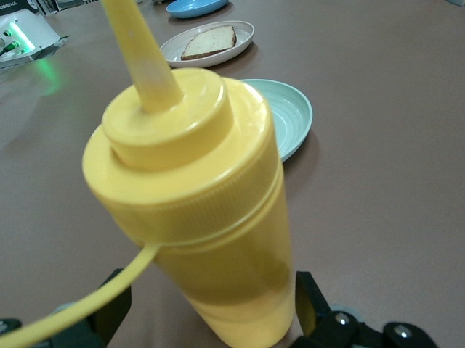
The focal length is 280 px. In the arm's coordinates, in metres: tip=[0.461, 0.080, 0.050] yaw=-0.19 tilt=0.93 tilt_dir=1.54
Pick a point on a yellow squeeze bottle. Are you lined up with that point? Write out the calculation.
Yellow squeeze bottle: at (204, 202)
Going straight down, the gripper lands at: (215, 277)
Gap right in the image ≈ 0.025 m, after correcting for the viewing angle (in raw pixels, the point is left of the landing spot)
Gap up in the image ≈ -0.030 m, after correcting for the viewing angle (in raw pixels, the point is above the landing spot)
Image right, in the arm's axes = (cos(yaw), sin(yaw)) = (cos(-0.19), sin(-0.19)) = (0.982, -0.189)
Image up, in the arm's axes = (-sin(yaw), cos(yaw)) = (0.189, 0.982)
Move = gap right × image right + gap up × image up = 0.025 × (0.982, -0.189) + (-0.030) × (0.189, 0.982) = (0.019, -0.034) m
New position = tip + move = (0.461, 0.080) + (0.019, -0.034) = (0.480, 0.046) m
Length of the move = √(0.019² + (-0.034)²) = 0.039 m
Lined up (within 0.02 m)? 0.039 ≥ 0.02, so no
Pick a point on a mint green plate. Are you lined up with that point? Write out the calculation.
Mint green plate: at (291, 115)
Going straight down, the gripper lands at: (215, 277)
Gap right in the image ≈ 0.076 m
Gap up in the image ≈ 0.221 m
Image right, in the arm's axes = (cos(yaw), sin(yaw)) = (cos(-0.19), sin(-0.19)) = (0.982, -0.189)
Image up, in the arm's axes = (-sin(yaw), cos(yaw)) = (0.189, 0.982)
Move = gap right × image right + gap up × image up = 0.076 × (0.982, -0.189) + 0.221 × (0.189, 0.982) = (0.116, 0.203) m
New position = tip + move = (0.461, 0.080) + (0.116, 0.203) = (0.577, 0.283) m
Length of the move = √(0.116² + 0.203²) = 0.234 m
Lined up (within 0.02 m)? 0.234 ≥ 0.02, so no
